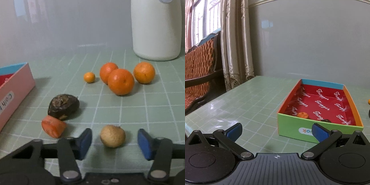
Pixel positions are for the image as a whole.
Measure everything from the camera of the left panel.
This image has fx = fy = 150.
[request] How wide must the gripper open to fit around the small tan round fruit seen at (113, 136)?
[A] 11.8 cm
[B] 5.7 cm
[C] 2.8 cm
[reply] [C]
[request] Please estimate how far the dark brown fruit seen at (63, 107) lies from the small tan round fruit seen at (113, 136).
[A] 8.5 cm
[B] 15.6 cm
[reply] [A]
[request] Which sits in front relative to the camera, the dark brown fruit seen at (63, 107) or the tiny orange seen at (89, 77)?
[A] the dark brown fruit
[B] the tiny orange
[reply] [A]
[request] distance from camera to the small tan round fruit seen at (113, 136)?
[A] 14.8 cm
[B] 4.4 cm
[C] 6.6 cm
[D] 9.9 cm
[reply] [A]
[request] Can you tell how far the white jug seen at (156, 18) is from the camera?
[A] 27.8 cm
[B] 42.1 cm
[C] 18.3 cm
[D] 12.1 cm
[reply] [A]
